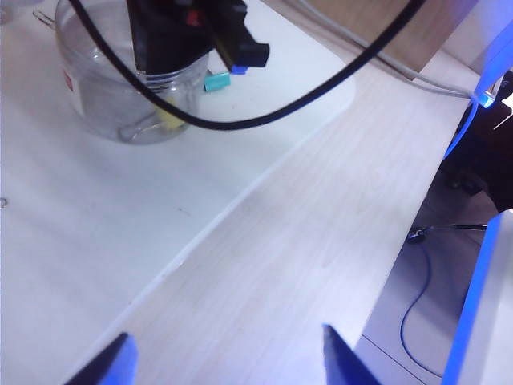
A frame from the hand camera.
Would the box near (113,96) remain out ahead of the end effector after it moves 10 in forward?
No.
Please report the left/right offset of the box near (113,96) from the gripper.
93 mm to the left, roughly.
